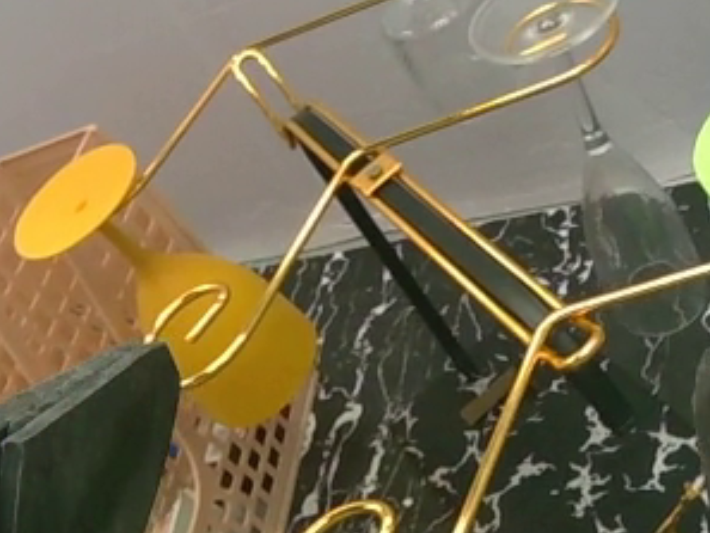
the surface at x=512, y=190 camera distance:
78.1 cm
point-to-point distance the surface at x=376, y=268–the surface at x=512, y=190:
13.7 cm
camera-to-surface at x=689, y=350 distance:
60.1 cm
depth of the surface at x=254, y=175:
86.5 cm
the surface at x=512, y=166 distance from viewpoint:
76.7 cm
